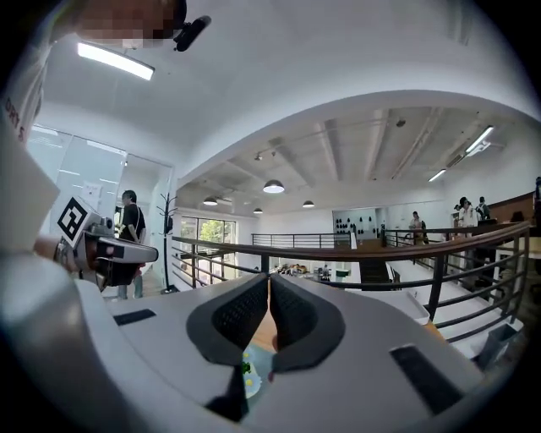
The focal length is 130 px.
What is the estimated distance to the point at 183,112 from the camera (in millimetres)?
2006

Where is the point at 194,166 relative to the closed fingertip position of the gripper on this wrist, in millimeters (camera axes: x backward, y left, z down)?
(-1832, 1311, -880)

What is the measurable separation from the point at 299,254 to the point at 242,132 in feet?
4.772

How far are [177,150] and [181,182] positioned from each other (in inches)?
27.30

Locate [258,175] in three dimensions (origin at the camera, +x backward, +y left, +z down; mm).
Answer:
(-5249, 555, -1633)

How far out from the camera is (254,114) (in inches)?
51.16

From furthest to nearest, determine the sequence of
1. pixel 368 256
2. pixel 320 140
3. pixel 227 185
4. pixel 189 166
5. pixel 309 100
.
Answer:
pixel 227 185 > pixel 320 140 > pixel 189 166 > pixel 309 100 > pixel 368 256

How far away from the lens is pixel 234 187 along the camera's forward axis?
20.680 feet

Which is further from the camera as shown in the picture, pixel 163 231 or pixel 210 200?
pixel 210 200

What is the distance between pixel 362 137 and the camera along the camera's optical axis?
3015mm

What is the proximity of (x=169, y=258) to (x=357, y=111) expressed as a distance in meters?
3.249

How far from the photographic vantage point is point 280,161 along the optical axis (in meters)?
4.418

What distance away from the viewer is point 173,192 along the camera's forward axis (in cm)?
209.7

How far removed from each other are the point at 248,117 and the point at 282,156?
2.771 m

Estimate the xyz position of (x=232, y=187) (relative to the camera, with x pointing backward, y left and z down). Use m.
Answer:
(-6.243, 1.991, -1.360)

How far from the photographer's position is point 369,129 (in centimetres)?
264.8

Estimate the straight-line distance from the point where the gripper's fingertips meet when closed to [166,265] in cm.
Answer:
259.1

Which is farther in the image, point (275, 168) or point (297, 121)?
point (275, 168)

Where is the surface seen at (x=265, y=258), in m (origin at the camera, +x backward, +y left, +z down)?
(-1.052, 0.054, 0.376)

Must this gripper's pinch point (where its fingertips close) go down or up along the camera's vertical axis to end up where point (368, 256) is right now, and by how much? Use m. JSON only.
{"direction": "down", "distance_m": 0.205}

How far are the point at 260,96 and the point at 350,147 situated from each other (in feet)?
11.957

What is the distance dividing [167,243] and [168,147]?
1895 mm

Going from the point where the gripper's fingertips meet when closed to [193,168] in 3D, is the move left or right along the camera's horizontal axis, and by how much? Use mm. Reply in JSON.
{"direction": "left", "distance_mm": 1356}

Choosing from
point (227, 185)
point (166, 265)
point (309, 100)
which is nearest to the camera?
point (309, 100)

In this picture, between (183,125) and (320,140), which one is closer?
(183,125)

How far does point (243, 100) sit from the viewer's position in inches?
59.41

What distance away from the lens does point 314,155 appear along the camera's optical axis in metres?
4.188
